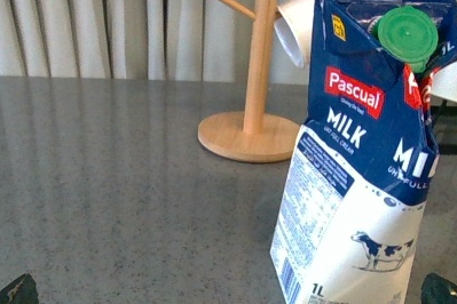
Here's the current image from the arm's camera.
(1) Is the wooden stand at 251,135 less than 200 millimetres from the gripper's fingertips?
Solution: No.
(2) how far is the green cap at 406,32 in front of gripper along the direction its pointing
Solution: About 6.0 inches.
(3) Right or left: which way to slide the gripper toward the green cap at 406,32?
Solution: Right.
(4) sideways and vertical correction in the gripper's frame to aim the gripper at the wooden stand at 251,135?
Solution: 2.9 inches right, then 5.7 inches down.
